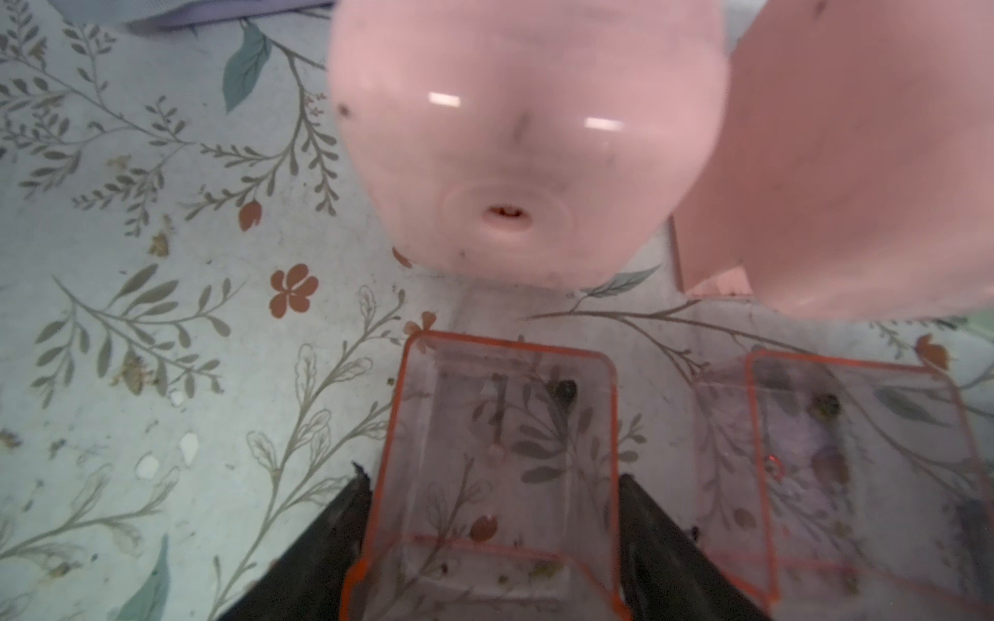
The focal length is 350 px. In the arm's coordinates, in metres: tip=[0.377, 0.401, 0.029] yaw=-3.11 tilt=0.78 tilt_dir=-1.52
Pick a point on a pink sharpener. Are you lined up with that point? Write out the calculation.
Pink sharpener: pixel (516, 134)
Spot straight below the gripper: (495, 498)
Gap right in the picture ~ 0.003 m
Gap up in the picture ~ 0.053 m
Picture right, in the arm's axes = (cos(yaw), sin(yaw)) = (cos(-3.11), sin(-3.11)) = (-1.000, -0.032)
Picture up, in the arm's axes = (-sin(yaw), cos(yaw)) = (0.032, -1.000)
Move = gap right * picture right + gap up * picture up = 0.003 * (-1.000, -0.032) + 0.053 * (0.032, -1.000) = (-0.001, -0.053) m
Target = tip + move = (0.377, 0.401) + (-0.001, -0.053) = (0.376, 0.348) m
Length of the move = sqrt((-0.001)**2 + (-0.053)**2) = 0.053 m
Lined up (within 0.02 m)? 0.053 >= 0.02, so no
